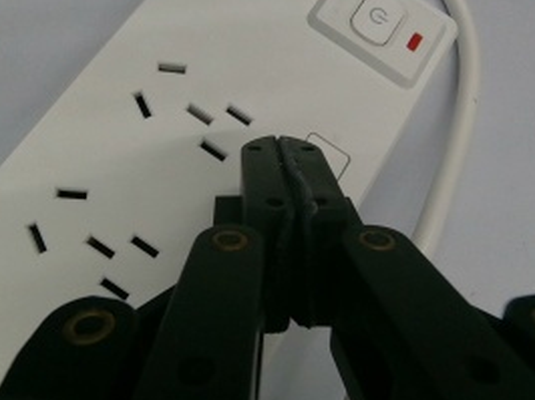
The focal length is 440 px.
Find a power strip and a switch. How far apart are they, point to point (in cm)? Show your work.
Power strip: pixel (258, 51), depth: about 12.9 cm
Switch: pixel (377, 19), depth: about 13.4 cm
Difference in the image plane: about 3.8 cm
Depth difference = 13.4 - 12.9 = 0.5 cm
Straight-line distance = sqrt(difference in the image plane^2 + depth difference^2) = sqrt(3.8^2 + 0.5^2) = 3.8 cm
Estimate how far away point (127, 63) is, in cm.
12.3
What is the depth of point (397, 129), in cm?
13.0
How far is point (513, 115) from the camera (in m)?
0.166
